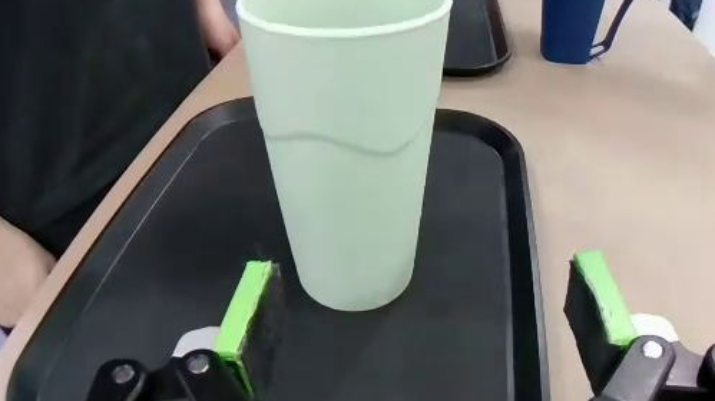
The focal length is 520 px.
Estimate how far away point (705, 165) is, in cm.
39.7
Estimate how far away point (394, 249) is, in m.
0.25
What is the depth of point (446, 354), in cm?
24.1
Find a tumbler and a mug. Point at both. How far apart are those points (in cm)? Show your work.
Tumbler: at (346, 132), depth ≈ 19.1 cm
Mug: at (583, 3), depth ≈ 50.7 cm
Offset in the image plane ≈ 23.2 cm
Depth offset = 50.7 - 19.1 = 31.6 cm
Straight-line distance = sqrt(offset in the image plane^2 + depth offset^2) = sqrt(23.2^2 + 31.6^2) = 39.2 cm
